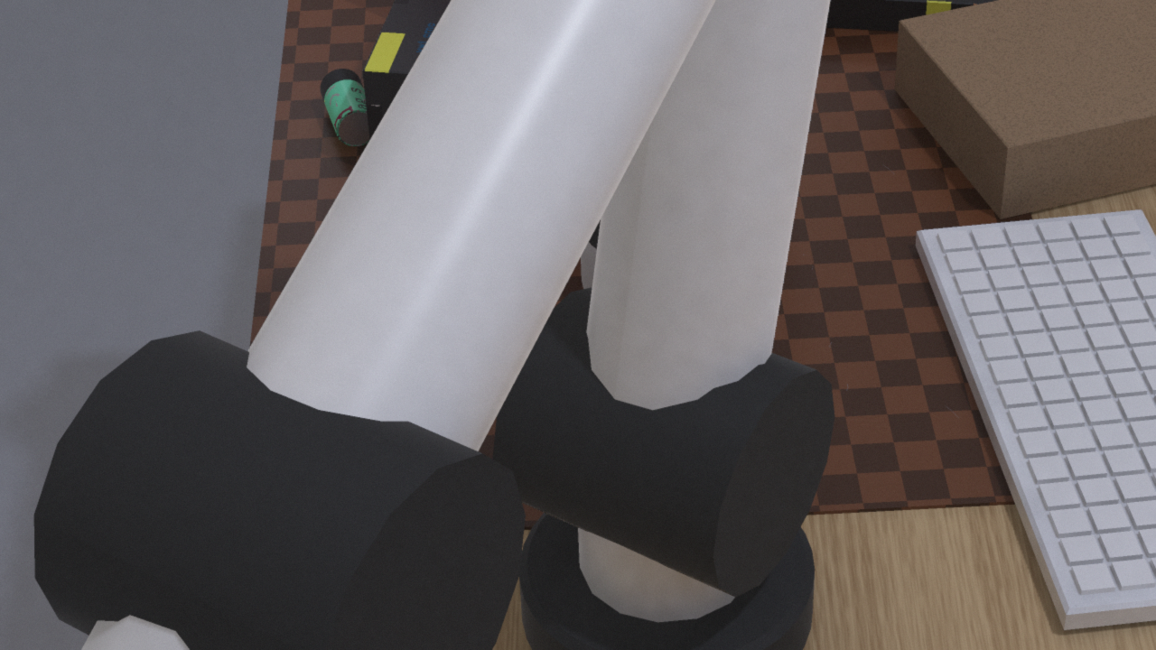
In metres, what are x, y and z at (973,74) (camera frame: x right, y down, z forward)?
(0.232, -0.147, 1.332)

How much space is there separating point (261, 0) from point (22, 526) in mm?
981

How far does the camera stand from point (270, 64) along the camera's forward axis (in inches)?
110.56

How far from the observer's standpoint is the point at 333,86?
139.4cm

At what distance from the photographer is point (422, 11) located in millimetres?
1364

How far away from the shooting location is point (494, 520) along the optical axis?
2.310ft

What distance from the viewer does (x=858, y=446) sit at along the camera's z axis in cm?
115.8

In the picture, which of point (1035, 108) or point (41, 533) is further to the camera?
point (1035, 108)

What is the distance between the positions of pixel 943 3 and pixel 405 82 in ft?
2.482

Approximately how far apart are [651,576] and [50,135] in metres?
1.852

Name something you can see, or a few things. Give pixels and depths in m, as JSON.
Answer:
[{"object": "battery", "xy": [346, 106], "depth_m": 1.374}]

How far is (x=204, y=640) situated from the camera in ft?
2.194

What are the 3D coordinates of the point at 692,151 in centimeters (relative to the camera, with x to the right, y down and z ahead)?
(4.5, -6.9, 90.0)

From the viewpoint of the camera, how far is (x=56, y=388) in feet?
7.654

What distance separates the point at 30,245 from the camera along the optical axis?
2529 mm

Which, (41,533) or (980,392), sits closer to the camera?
(41,533)

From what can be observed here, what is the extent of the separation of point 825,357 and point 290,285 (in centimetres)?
53.6

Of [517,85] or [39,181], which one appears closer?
[517,85]
